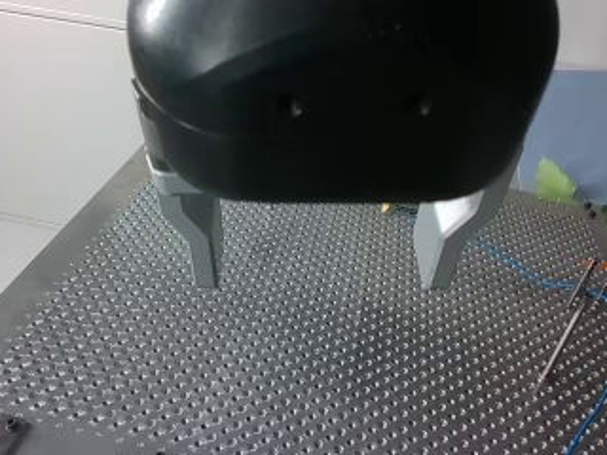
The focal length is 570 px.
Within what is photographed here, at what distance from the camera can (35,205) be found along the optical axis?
1893mm

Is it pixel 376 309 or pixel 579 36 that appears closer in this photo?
pixel 376 309

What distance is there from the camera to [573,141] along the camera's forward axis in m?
1.221

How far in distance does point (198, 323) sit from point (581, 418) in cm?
42.9

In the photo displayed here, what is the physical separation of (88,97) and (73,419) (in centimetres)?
128.2

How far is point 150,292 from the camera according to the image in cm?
69.7

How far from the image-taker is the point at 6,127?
1740mm

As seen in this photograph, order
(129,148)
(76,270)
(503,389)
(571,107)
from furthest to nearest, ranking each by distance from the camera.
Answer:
1. (129,148)
2. (571,107)
3. (76,270)
4. (503,389)

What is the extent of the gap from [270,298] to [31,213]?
4.886 feet

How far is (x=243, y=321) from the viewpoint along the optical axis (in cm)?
67.5

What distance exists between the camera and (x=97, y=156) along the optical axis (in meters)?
1.730

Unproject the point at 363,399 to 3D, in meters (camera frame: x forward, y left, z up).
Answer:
(0.602, -0.062, -0.180)

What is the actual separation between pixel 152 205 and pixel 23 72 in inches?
40.50

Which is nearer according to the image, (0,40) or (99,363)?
(99,363)

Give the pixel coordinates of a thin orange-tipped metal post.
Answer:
(566, 328)

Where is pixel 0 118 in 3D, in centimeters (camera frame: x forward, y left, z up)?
(172.6, 91.5, 33.0)

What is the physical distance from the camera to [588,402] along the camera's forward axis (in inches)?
25.22

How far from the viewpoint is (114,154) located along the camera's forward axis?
171.5cm
